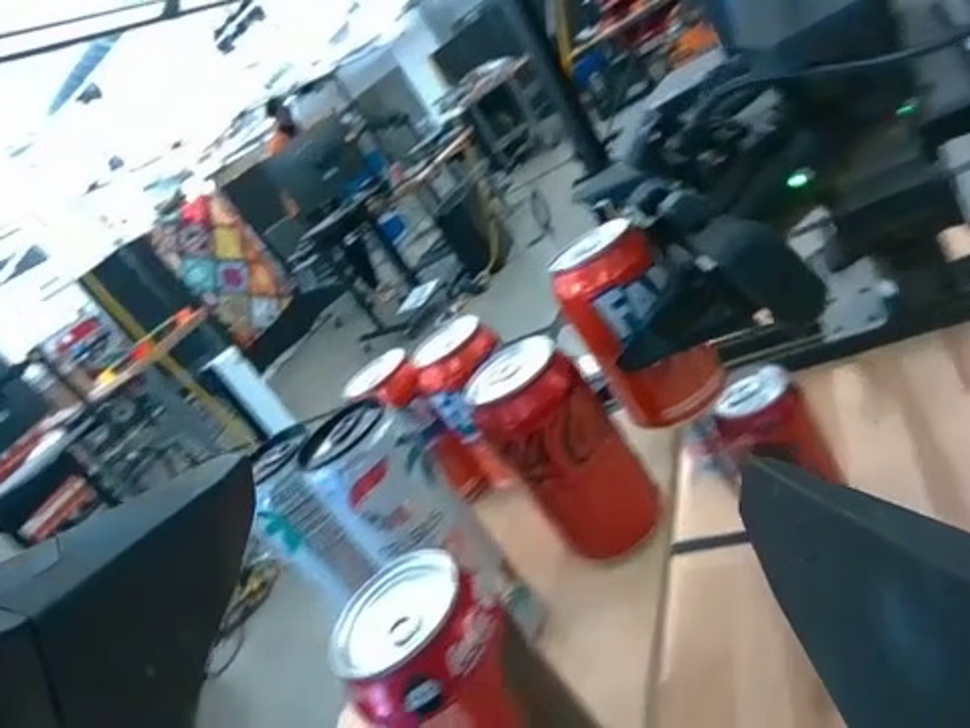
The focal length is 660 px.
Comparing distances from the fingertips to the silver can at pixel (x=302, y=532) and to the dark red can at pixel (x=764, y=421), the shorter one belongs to the silver can.
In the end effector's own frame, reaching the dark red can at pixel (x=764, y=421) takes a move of 20.7 cm to the right, 12.6 cm down and 30.4 cm forward.
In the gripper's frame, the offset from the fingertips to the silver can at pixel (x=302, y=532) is 8.4 cm to the left, 14.2 cm down and 19.7 cm forward.
